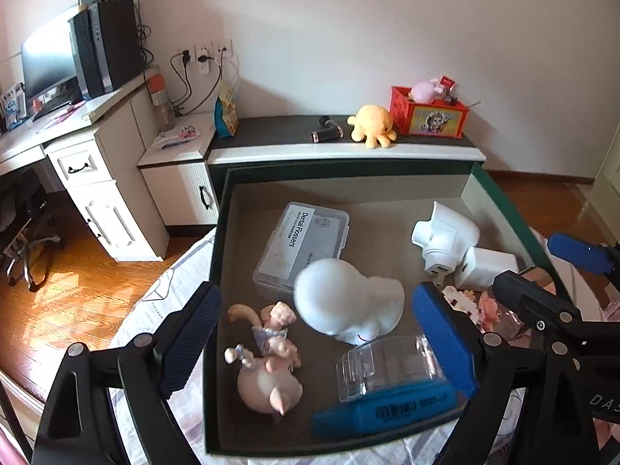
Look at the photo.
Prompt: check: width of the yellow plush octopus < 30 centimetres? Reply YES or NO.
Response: YES

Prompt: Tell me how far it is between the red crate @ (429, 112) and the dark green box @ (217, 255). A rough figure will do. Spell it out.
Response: one hundred twelve centimetres

